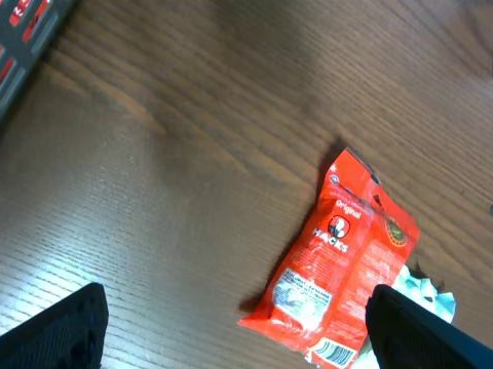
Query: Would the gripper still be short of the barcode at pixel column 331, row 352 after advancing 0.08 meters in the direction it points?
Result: Yes.
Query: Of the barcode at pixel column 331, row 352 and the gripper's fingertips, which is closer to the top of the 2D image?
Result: The gripper's fingertips.
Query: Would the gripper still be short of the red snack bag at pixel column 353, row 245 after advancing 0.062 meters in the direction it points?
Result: Yes.
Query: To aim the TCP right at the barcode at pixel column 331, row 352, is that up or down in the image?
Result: down
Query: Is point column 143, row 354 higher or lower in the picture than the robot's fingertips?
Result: Lower.
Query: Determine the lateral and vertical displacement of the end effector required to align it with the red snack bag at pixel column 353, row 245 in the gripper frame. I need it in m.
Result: right 0.095 and down 0.087
